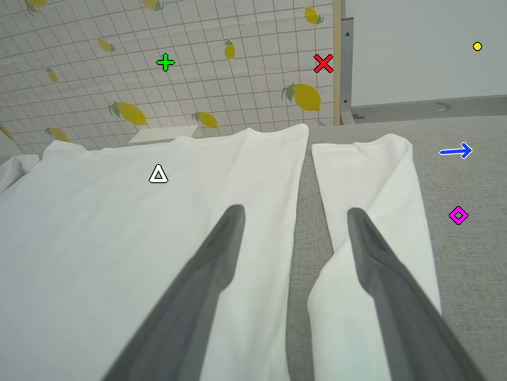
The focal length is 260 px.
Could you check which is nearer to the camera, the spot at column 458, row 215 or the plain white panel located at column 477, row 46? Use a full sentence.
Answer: Of the spot at column 458, row 215 and the plain white panel located at column 477, row 46, the one in front from the camera's view is the spot at column 458, row 215.
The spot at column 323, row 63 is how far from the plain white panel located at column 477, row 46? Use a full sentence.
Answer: The plain white panel located at column 477, row 46 and the spot at column 323, row 63 sit about 555 millimeters from each other.
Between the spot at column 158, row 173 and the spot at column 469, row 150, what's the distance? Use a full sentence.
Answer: The 3D distance between the spot at column 158, row 173 and the spot at column 469, row 150 comes to 330 millimeters.
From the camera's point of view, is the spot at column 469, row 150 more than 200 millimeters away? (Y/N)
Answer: Y.
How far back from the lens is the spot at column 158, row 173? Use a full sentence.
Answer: In camera coordinates, the spot at column 158, row 173 has a depth of 300 millimeters.
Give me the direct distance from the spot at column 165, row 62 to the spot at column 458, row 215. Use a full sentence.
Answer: The actual distance between the spot at column 165, row 62 and the spot at column 458, row 215 is close to 842 millimeters.
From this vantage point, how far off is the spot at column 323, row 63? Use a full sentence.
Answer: From the viewpoint of this photo, the spot at column 323, row 63 is 718 millimeters away.
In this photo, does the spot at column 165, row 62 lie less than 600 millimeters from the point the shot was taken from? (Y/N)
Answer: N.
